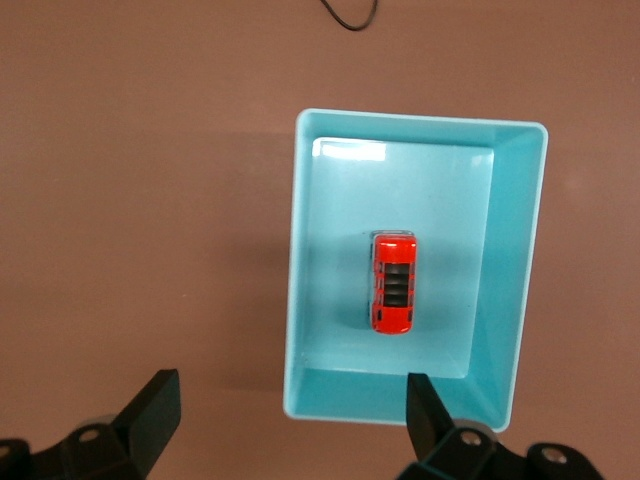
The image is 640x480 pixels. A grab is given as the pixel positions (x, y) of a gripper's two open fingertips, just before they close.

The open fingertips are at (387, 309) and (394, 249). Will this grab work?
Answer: No

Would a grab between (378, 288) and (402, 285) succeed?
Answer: No

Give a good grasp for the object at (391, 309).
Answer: [[361, 280], [419, 281]]

